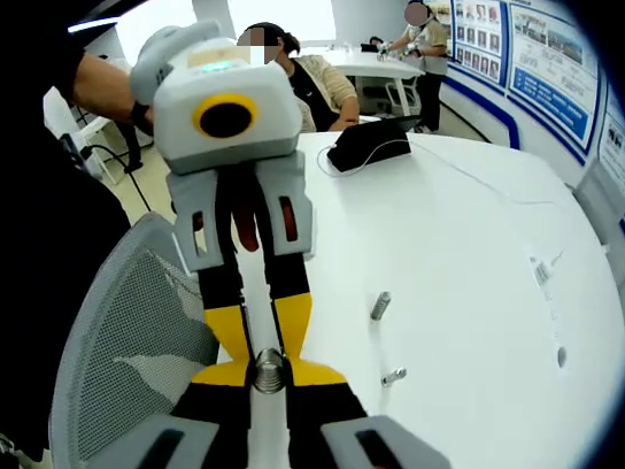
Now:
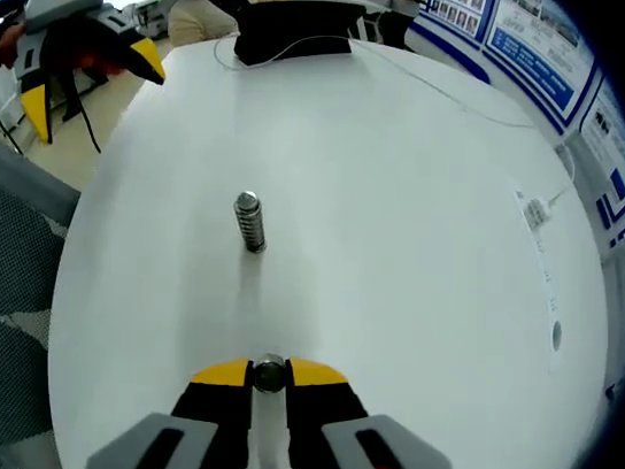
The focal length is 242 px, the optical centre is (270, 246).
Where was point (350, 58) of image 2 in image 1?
[411, 157]
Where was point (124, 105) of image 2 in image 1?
hidden
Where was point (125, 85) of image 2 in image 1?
hidden
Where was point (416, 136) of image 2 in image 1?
[460, 233]
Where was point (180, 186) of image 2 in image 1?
[323, 277]
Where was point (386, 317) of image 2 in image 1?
[442, 351]
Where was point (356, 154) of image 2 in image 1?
[425, 255]
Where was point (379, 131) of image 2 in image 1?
[437, 234]
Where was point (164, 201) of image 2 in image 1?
[314, 287]
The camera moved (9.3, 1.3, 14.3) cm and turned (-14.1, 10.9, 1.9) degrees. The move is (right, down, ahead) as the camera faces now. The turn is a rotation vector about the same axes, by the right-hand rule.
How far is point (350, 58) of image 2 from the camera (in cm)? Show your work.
Match in image 1: (411, 157)
Lens distortion: too large to triangulate
Depth ≈ 34.2 cm
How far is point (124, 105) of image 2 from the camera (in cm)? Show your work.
Match in image 1: hidden, so can't triangulate
Depth ≈ 169.1 cm
